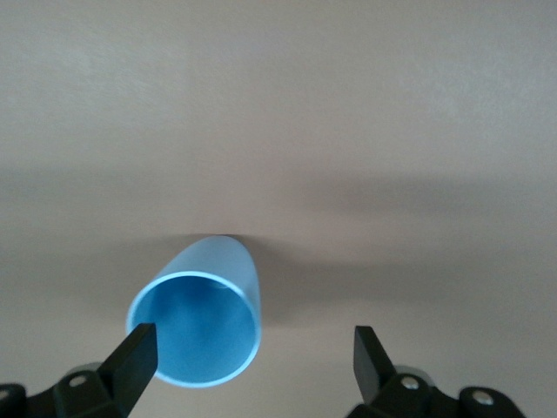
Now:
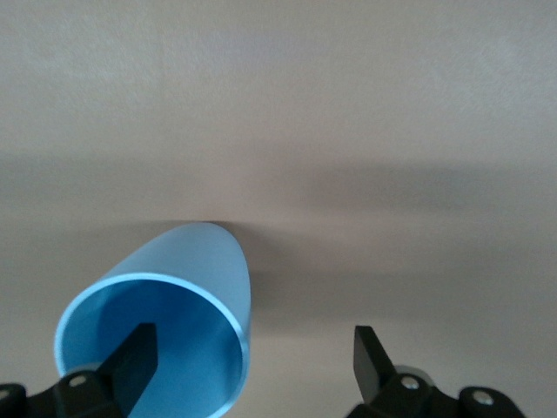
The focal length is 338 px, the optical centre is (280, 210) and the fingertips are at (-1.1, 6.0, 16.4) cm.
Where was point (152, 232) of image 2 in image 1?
[177, 242]
